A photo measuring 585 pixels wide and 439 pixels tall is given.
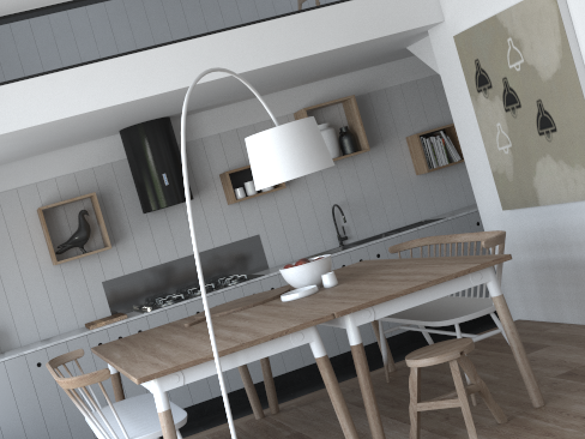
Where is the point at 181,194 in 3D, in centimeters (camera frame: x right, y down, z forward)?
(-86, -19, 823)

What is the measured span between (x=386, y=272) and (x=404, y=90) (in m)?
3.69

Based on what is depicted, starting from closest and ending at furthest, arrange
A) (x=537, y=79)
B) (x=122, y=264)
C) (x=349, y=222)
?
(x=537, y=79), (x=122, y=264), (x=349, y=222)

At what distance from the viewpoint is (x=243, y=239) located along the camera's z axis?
8755 mm

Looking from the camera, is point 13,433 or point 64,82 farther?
point 13,433

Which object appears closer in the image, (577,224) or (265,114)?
(577,224)

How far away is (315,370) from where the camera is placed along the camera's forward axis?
8.28m

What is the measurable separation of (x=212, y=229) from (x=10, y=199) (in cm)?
162

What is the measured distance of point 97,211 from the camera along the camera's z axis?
8.20 metres

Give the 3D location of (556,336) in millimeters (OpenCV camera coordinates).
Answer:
(1641, 725, 6564)

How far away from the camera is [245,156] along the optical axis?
8796mm

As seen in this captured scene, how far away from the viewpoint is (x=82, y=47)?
6.65m

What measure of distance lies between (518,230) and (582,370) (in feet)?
5.65

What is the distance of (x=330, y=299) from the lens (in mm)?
5379

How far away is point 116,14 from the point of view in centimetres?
672

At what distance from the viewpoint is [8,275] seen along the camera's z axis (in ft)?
27.0

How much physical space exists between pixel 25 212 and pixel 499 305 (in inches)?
175

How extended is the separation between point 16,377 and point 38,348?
257 millimetres

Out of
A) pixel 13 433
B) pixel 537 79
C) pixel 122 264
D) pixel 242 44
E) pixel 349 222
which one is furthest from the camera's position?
pixel 349 222

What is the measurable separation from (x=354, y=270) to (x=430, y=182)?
9.57ft

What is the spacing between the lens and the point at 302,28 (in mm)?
6985

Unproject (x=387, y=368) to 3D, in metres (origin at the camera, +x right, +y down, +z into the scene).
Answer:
(0.60, 0.94, 6.64)
